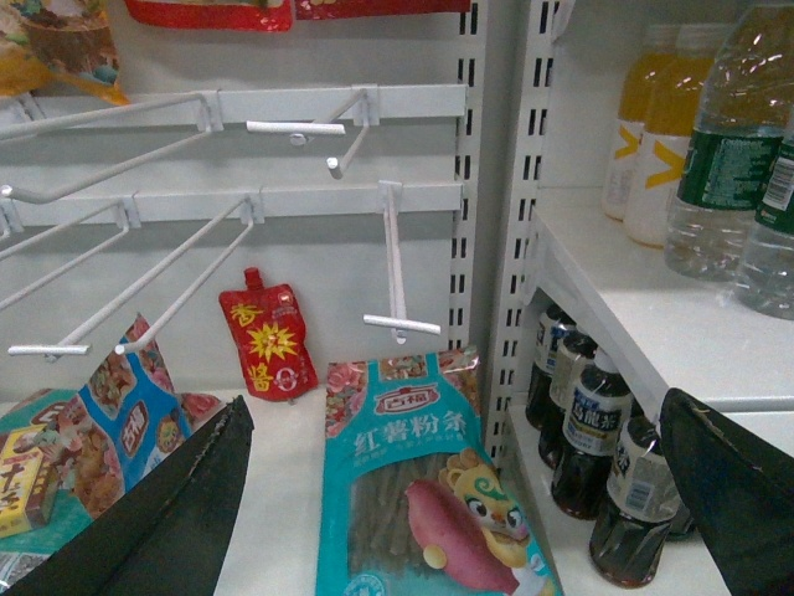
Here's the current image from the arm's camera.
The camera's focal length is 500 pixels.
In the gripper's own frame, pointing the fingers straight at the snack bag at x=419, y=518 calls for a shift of 3 millimetres to the right and 305 millimetres down.
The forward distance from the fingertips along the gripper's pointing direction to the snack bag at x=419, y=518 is 205 millimetres.
